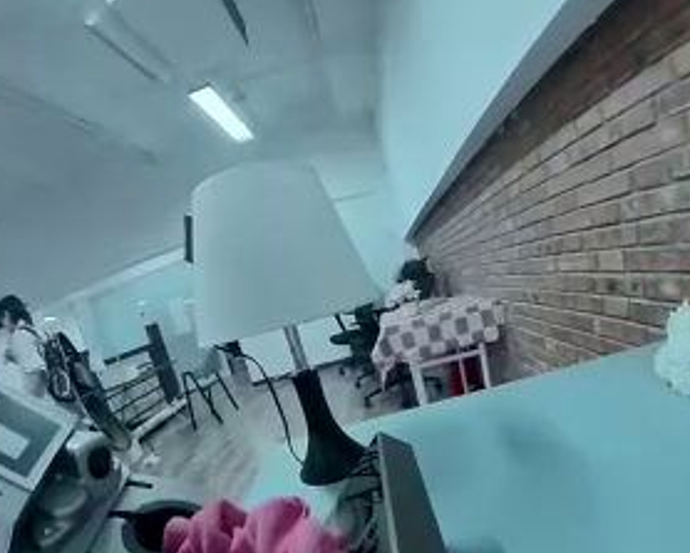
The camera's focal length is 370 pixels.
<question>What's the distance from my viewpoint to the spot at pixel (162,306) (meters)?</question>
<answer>About 5.10 metres</answer>
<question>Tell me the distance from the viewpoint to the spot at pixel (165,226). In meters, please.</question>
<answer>About 4.92 metres</answer>
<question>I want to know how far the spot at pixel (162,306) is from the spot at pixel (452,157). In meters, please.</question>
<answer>About 4.64 metres</answer>
